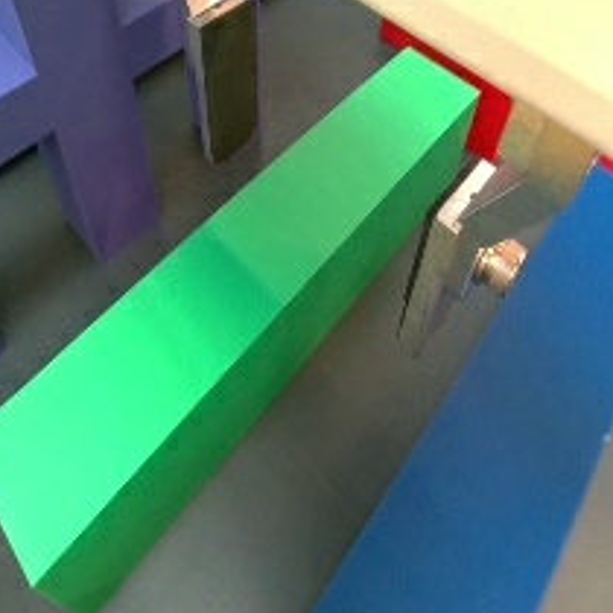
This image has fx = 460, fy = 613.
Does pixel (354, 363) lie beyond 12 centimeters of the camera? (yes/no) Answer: Yes
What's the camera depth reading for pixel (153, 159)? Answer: Looks like 21.7 centimeters.
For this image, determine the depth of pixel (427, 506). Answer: It's roughly 11.1 centimeters from the lens.
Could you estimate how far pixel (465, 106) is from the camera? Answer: I'd say 18.7 centimeters.
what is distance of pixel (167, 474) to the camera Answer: The depth is 12.4 centimeters.
